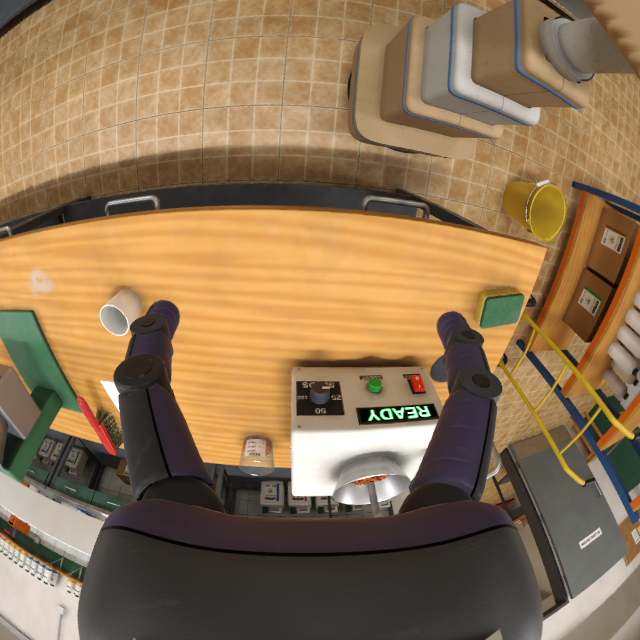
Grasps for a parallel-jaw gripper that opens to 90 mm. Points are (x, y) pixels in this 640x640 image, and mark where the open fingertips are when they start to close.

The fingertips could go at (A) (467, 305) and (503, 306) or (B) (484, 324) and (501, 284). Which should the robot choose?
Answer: B

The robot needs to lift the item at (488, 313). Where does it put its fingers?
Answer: [[475, 325], [496, 285]]

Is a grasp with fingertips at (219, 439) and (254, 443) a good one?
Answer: No

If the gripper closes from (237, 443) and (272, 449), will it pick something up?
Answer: Yes

